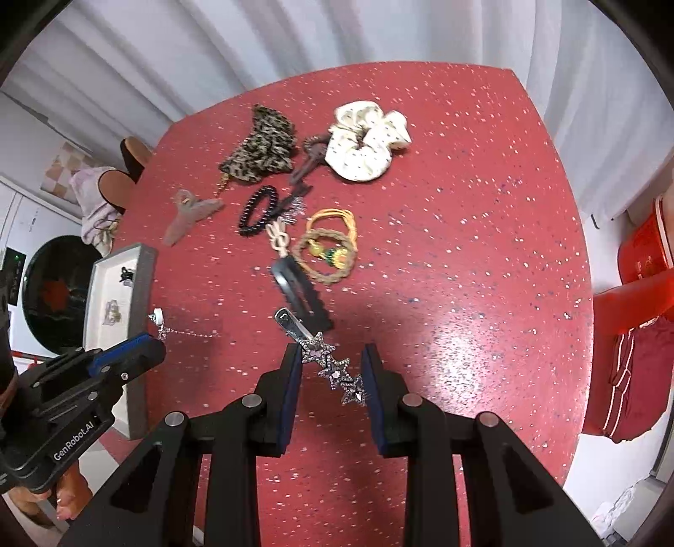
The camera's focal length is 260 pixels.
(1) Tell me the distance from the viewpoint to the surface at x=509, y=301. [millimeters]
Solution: approximately 184 mm
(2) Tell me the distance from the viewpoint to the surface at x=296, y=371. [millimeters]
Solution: approximately 108 mm
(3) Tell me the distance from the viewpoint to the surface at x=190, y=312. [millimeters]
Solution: approximately 281 mm
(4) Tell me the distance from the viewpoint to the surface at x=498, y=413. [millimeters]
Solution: approximately 164 mm
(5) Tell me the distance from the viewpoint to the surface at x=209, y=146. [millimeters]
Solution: approximately 367 mm
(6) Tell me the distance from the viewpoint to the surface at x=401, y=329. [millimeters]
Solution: approximately 207 mm
